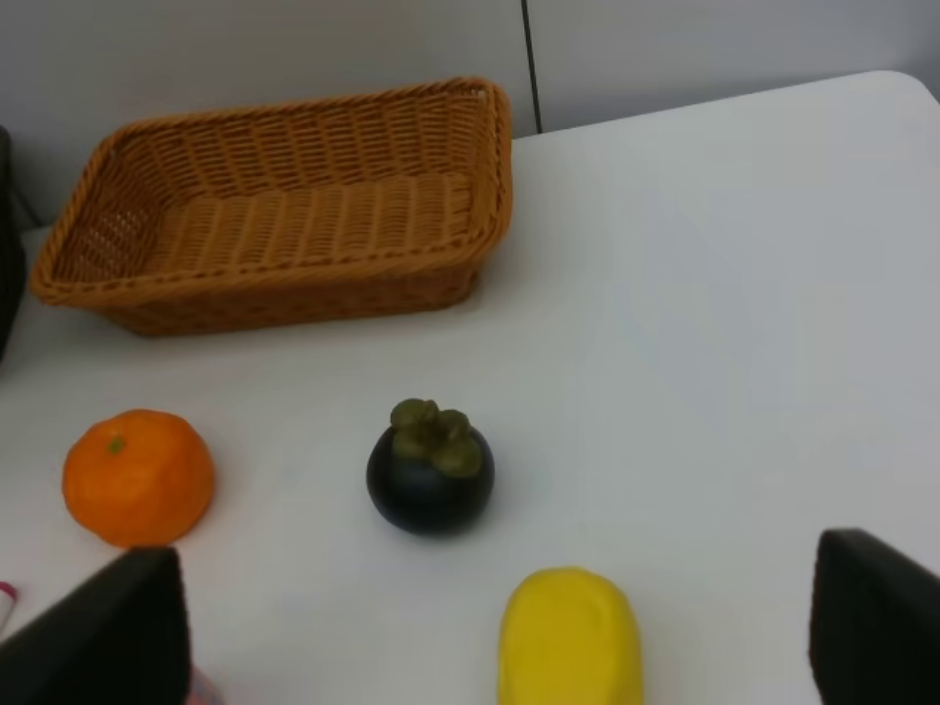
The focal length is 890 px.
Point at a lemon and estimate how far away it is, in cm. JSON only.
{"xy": [572, 639], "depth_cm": 33.3}
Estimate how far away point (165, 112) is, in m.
0.709
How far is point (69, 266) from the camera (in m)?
0.558
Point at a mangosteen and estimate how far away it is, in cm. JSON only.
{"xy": [429, 470], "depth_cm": 41.0}
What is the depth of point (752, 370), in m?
0.492
